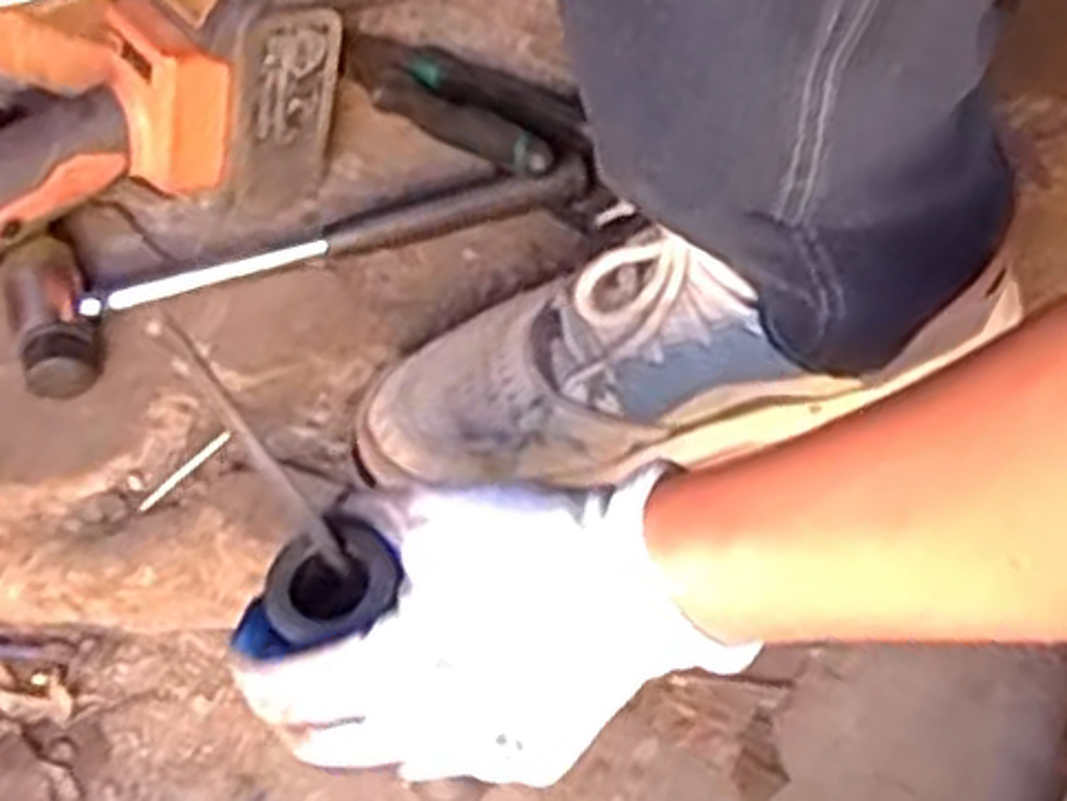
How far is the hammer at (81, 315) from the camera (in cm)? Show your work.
Edge pixels: (4, 280), (586, 193)
Physical size parallel to the image plane ≈ 27.7 cm
Size in the image = √((586 − 4)² + (280 − 193)²) = 588 px
Focal length ≈ 1340 px
Distance from the camera = focal length × physical size ÷ size in the image = 1340 × 27.7 ÷ 588 = 63.1 cm
